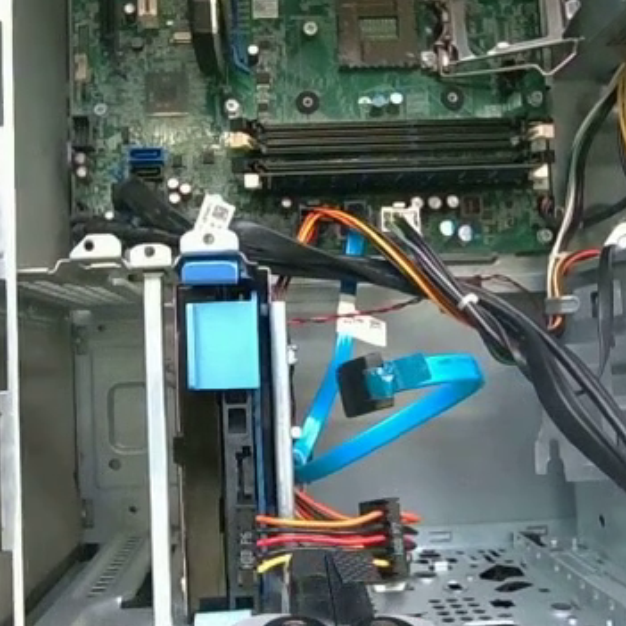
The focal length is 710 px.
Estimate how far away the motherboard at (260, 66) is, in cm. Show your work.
Physical span ~ 23.3 cm
Edge pixels: (72, 66), (543, 66)
Span in pixels = 543 - 72 = 471 px
Depth = focal length * physical span / span in pixels = 710 * 23.3 / 471 = 35.1 cm
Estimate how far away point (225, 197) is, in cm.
35.6
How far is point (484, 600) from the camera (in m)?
0.286
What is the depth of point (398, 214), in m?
0.334
